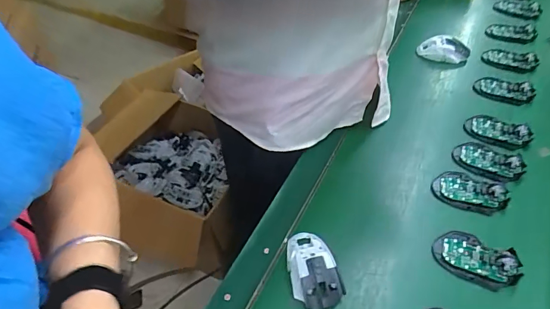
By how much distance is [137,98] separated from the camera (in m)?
1.607

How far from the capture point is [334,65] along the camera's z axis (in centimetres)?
61.7

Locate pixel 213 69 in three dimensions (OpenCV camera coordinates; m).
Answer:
(-0.106, -0.146, 0.661)

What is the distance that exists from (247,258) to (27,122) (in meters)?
0.407

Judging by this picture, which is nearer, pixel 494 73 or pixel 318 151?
pixel 318 151

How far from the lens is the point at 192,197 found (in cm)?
118.9

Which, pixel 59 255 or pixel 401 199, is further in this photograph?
pixel 401 199

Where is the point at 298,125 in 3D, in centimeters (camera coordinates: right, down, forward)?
(4.1, -5.1, 66.9)

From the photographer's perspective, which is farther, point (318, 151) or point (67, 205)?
point (318, 151)

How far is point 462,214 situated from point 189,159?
91.2 cm

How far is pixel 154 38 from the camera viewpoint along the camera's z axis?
2420mm

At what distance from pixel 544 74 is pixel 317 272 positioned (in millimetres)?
728

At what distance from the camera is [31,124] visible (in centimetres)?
21.2

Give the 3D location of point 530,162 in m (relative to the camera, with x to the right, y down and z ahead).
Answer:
(0.459, 0.015, 0.683)

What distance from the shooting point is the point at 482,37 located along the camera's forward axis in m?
0.960

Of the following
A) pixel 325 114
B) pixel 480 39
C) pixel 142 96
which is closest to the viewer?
pixel 325 114

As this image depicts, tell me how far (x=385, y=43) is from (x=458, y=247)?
0.343m

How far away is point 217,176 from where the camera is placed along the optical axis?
1.265 meters

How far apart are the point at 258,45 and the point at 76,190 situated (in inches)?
14.37

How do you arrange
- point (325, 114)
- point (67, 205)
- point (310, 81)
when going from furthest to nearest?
point (325, 114)
point (310, 81)
point (67, 205)

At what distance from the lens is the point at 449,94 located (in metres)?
0.824

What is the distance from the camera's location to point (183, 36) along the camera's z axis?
215.1cm

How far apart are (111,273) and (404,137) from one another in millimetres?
605
